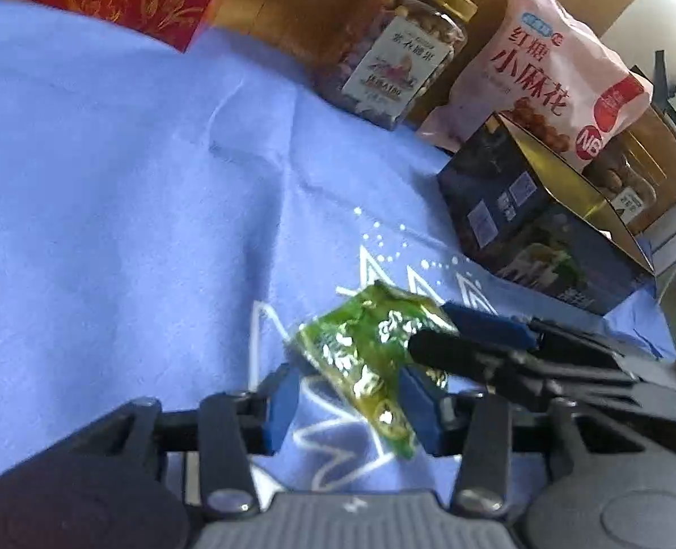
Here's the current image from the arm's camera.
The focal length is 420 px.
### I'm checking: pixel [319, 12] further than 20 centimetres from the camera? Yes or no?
Yes

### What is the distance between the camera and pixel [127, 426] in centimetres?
8

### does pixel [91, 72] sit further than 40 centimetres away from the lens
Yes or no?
No

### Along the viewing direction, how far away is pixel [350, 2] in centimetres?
37

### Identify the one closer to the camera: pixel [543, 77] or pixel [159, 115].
pixel [159, 115]

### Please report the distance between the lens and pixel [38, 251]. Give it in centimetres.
13

